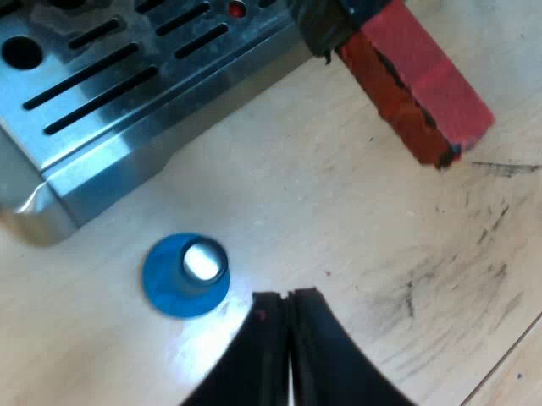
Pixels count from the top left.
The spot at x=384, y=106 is 18.5 centimeters above the table.
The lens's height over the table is 31.1 centimeters.
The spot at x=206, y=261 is 6.9 centimeters above the table.
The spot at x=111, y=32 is 5.8 centimeters above the table.
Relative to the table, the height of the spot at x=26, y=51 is 5.7 centimeters.
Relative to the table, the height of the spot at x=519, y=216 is 0.0 centimeters.
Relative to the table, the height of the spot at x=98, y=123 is 5.8 centimeters.
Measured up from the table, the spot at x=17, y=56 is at 5.7 centimeters.
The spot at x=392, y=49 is 19.6 centimeters above the table.
